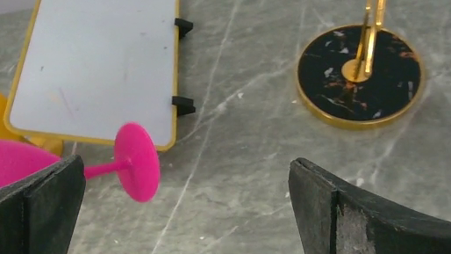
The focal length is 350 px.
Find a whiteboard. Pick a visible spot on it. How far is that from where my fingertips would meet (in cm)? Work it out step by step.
Where the fingertips would meet: pixel (192, 161), depth ≈ 14.9 cm
Whiteboard: pixel (96, 71), depth ≈ 47.3 cm
Forward = object depth - fingertip depth = 47.3 - 14.9 = 32.4 cm
Right of the fingertips ≈ -13.8 cm
Down from the fingertips ≈ -8.6 cm
Total distance = sqrt(forward^2 + right^2 + down^2) = sqrt(32.4^2 + (-13.8)^2 + (-8.6)^2) = 36.3 cm
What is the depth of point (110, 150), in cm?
51.6
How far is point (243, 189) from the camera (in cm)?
43.9
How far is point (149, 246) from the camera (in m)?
0.438
